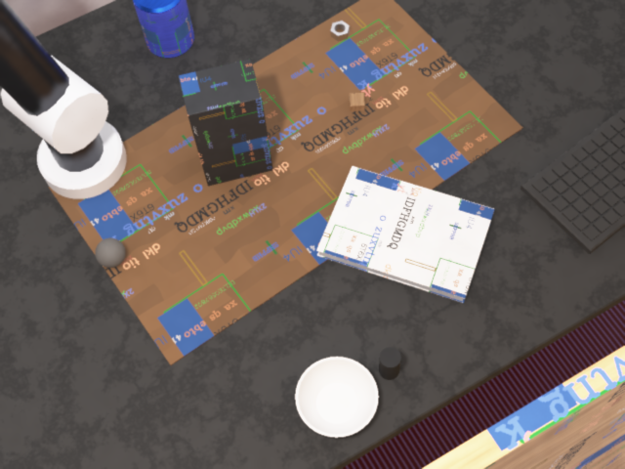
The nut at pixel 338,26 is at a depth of 1.41 m.
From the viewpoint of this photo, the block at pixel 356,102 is 1.33 m away.
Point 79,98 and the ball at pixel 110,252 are 0.21 m apart.
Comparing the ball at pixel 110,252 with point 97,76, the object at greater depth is point 97,76.
